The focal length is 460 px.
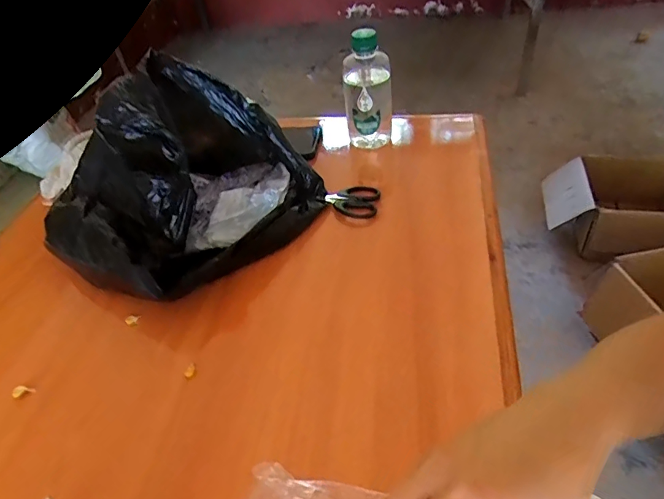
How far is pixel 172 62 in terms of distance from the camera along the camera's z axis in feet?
1.733

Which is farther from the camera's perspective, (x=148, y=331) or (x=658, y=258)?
(x=658, y=258)

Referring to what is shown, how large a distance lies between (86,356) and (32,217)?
294mm

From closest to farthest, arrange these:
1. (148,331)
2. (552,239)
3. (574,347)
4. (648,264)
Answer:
(148,331) → (648,264) → (574,347) → (552,239)

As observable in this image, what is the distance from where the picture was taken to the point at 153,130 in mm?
452

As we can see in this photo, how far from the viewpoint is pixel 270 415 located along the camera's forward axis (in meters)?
0.388

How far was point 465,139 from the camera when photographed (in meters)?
0.641

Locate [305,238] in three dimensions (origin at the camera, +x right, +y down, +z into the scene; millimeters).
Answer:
(-30, -13, 524)

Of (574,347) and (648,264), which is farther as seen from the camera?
(574,347)

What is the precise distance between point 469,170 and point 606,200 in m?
1.156

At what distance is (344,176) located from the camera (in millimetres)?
701

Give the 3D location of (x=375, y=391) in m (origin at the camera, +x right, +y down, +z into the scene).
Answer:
(0.037, 0.121, 0.393)

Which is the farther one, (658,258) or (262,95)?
(262,95)

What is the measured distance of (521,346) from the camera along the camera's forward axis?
4.039 ft

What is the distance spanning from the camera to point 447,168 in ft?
2.018

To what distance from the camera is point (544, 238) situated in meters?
1.539

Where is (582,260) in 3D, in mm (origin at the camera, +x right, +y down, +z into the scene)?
(794, 36, 1461)

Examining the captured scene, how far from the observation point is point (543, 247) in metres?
1.505

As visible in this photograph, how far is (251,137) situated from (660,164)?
1.319 meters

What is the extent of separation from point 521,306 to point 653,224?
0.418 metres

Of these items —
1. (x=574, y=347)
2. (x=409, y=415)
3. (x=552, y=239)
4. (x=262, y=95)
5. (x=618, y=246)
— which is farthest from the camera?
(x=262, y=95)

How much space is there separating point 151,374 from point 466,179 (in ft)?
1.398
